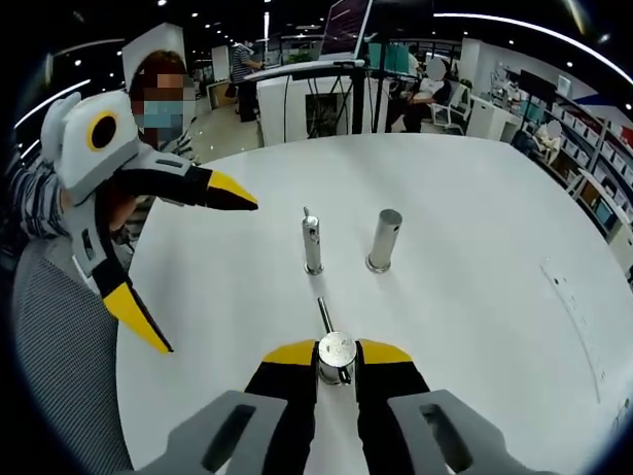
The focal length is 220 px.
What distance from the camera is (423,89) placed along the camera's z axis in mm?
1639

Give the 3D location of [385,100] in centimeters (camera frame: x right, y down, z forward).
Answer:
(61.3, -125.7, 163.5)

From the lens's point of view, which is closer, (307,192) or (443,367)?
(443,367)

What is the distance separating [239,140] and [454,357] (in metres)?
2.829

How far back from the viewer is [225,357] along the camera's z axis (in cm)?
15.5

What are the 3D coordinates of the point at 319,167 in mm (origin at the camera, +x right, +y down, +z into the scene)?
(5, -119, 358)

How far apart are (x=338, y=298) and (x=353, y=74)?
64.0cm

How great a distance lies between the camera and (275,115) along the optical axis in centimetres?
164.9

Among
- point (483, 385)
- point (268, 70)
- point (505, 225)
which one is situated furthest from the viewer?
point (268, 70)

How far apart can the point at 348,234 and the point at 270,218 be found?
0.100 m

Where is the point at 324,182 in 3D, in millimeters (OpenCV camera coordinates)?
(12, -83, 323)

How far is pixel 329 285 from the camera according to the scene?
20.2cm

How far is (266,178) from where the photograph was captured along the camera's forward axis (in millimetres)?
340

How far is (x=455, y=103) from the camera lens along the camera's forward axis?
2.210 metres

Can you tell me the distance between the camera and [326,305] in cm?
18.8

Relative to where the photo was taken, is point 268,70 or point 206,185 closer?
point 206,185

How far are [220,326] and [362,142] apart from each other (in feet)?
1.403

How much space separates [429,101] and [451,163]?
6.435 ft

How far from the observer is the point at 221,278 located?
21.2 centimetres

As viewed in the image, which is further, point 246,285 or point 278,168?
point 278,168

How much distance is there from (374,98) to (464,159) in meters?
1.539

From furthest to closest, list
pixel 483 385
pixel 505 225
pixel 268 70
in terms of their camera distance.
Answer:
1. pixel 268 70
2. pixel 505 225
3. pixel 483 385

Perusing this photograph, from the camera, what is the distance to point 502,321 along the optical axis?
0.153 m
